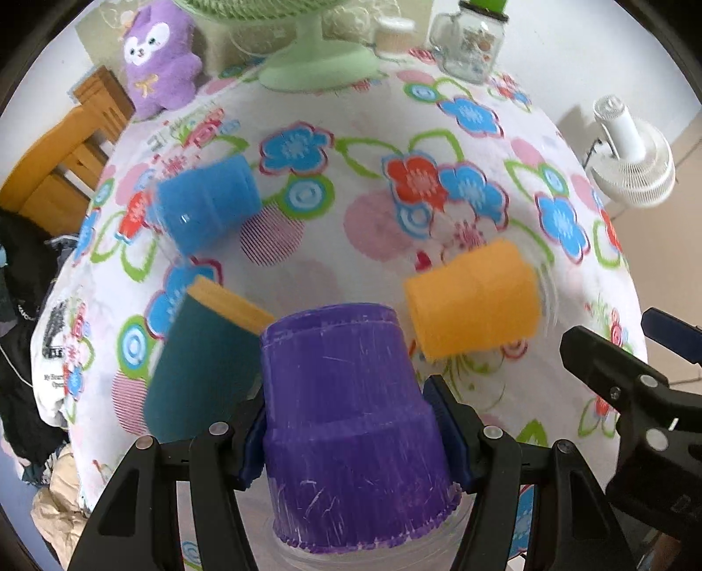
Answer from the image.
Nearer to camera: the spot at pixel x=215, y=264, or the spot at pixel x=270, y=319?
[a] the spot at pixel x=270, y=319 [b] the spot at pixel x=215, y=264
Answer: a
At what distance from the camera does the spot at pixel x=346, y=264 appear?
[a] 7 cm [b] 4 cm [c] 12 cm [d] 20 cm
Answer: d
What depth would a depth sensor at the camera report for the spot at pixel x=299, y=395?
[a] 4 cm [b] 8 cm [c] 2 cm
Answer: b
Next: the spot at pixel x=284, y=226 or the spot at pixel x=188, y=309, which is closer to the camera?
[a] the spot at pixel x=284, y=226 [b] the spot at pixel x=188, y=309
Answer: b
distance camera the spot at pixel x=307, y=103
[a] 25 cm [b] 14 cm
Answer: a
